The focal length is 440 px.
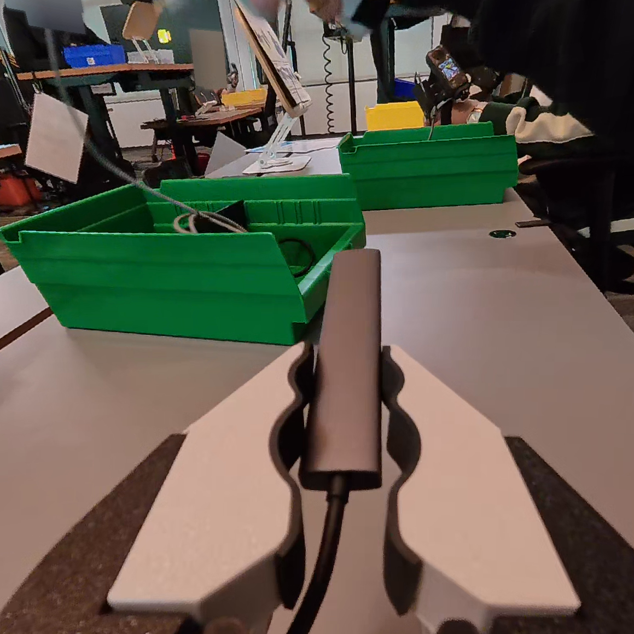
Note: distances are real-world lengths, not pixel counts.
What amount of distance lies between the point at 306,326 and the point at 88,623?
36.4cm

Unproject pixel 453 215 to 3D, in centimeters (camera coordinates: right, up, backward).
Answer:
(22.1, 15.4, -73.4)

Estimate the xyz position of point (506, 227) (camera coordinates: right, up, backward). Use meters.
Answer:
(0.269, 0.119, -0.638)

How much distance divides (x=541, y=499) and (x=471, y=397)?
0.780 feet

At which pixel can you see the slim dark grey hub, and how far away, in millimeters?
[348,354], 139 millimeters

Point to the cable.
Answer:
(138, 184)

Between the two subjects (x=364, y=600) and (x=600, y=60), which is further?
(x=600, y=60)

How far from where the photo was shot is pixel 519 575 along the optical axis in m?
0.060

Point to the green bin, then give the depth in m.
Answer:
(160, 268), 0.392 m

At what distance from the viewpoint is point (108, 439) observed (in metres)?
0.306

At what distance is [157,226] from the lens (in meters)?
0.622

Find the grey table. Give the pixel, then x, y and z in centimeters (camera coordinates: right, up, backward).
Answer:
(530, 382), at (15.7, -5.0, -30.9)

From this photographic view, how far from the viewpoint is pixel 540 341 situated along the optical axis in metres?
0.358

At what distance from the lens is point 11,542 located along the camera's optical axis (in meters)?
0.233

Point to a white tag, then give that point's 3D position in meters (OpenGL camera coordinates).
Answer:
(55, 144), at (-1.664, 1.054, -3.207)

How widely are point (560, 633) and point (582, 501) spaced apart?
0.027 metres

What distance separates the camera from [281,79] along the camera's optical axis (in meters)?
1.155

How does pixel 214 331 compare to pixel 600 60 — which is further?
pixel 214 331

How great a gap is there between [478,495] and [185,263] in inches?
13.43

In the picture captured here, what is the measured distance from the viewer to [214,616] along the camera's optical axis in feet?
0.189

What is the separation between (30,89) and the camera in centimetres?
344.0
